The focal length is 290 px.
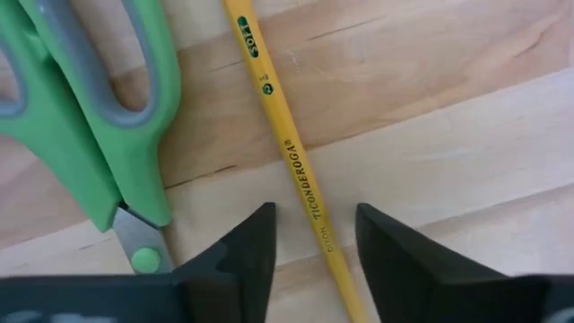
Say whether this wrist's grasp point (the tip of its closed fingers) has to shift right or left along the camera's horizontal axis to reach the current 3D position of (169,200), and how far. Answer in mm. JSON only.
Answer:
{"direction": "left", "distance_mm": 50}

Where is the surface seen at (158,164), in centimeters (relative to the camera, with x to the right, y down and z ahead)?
(-4.1, 0.0, 9.0)

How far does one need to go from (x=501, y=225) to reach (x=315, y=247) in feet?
0.202

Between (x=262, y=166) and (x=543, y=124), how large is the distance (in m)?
0.084

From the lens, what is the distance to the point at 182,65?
0.080 m

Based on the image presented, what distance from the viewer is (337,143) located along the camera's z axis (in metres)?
0.088

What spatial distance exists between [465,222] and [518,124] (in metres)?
0.034

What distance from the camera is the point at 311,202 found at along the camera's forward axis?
9.6 centimetres

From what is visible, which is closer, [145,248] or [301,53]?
[301,53]

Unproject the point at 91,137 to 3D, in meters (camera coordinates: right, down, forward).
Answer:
(-0.057, -0.008, 0.083)

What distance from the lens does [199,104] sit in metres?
0.084

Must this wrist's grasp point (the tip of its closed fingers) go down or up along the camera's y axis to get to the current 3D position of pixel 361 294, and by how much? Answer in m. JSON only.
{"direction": "down", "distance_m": 0.032}

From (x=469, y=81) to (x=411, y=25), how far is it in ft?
0.076

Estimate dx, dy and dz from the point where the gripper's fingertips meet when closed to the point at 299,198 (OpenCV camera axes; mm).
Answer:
(-7, -8, -14)

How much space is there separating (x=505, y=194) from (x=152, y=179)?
11.3 cm

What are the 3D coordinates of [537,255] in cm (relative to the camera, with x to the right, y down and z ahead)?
(8.5, 3.1, 9.8)

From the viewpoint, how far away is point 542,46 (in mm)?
76

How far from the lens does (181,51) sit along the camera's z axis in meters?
0.078

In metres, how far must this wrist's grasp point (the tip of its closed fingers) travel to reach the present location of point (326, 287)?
0.028

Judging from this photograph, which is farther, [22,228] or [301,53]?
[22,228]

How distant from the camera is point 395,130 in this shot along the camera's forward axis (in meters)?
0.086

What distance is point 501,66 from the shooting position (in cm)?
7.8

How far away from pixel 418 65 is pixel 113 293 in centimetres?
8.3

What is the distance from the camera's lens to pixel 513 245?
0.097 meters
